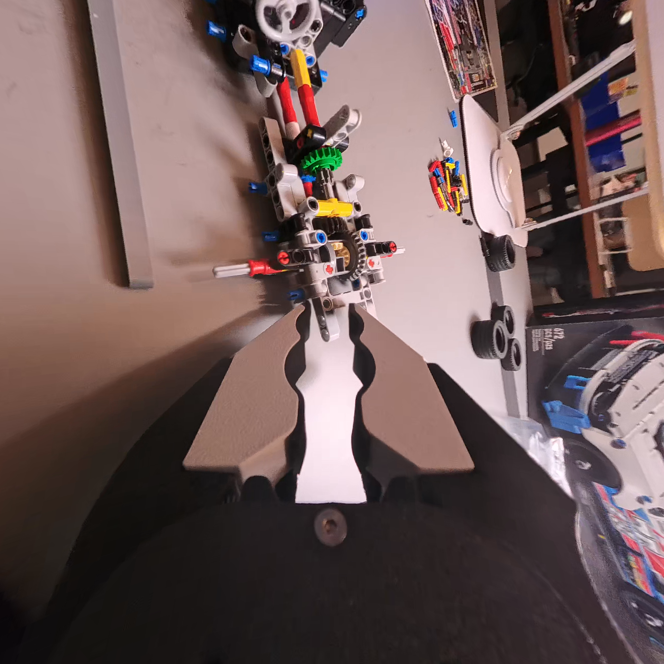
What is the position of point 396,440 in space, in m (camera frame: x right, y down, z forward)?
(0.016, 0.027, 0.069)

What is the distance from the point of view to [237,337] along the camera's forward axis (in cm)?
13.4

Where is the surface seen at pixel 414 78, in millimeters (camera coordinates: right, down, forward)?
(78, -241, 265)

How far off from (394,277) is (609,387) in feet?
1.153

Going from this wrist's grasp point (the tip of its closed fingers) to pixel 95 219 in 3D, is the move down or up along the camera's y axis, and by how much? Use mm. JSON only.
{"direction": "up", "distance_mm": 27}

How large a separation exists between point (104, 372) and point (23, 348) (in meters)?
0.022

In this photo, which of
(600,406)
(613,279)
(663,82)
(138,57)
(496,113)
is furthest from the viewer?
(613,279)

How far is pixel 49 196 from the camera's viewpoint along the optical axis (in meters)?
0.094

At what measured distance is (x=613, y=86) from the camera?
135.7cm

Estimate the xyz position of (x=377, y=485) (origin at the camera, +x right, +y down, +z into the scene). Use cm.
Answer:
(2.9, 9.6, 17.5)

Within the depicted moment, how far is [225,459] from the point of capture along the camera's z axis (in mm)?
64

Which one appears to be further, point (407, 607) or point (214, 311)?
point (214, 311)

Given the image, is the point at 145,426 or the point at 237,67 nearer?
the point at 145,426

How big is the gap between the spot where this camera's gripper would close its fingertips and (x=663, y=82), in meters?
0.383

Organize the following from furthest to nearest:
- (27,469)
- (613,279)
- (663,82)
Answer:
(613,279)
(663,82)
(27,469)

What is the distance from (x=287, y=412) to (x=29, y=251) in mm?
99

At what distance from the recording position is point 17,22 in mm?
92

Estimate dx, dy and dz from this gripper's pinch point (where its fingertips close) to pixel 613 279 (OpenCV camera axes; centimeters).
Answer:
(140.5, -24.9, 123.8)

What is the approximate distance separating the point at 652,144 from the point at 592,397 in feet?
0.937

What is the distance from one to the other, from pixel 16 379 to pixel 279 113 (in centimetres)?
17.1

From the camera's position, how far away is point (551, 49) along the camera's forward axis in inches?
49.02

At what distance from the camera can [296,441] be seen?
7.2cm

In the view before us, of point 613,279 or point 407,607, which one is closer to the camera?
point 407,607

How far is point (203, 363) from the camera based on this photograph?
0.123 meters

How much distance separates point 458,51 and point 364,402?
0.471 metres

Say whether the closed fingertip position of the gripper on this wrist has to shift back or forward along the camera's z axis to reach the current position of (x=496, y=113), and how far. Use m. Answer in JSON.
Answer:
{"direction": "forward", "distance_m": 0.272}

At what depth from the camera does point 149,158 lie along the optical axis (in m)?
0.115
